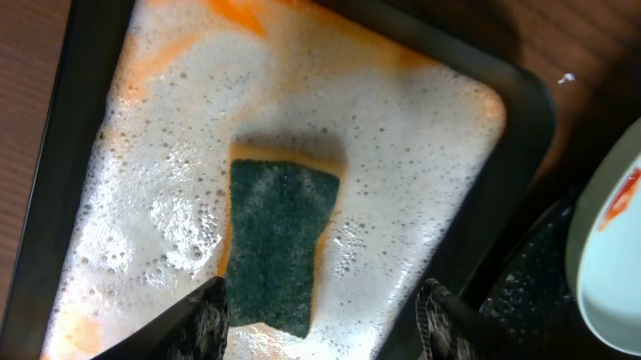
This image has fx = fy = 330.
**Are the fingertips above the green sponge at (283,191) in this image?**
No.

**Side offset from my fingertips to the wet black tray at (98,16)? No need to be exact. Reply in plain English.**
Measured sideways from the fingers, the position of the wet black tray at (98,16) is 10 centimeters left.

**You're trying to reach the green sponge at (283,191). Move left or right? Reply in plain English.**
In this image, the green sponge at (283,191) sits on the gripper's left.

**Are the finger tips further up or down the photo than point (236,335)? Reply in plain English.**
In the photo, the finger tips appear further up.

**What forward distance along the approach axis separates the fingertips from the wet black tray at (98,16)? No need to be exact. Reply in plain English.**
The remaining forward travel before the fingers are even with the wet black tray at (98,16) is 9 centimeters.

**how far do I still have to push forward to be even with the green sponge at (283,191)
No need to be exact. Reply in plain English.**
The green sponge at (283,191) lies ahead of the gripper tips, along the gripper axis, by 7 centimeters.

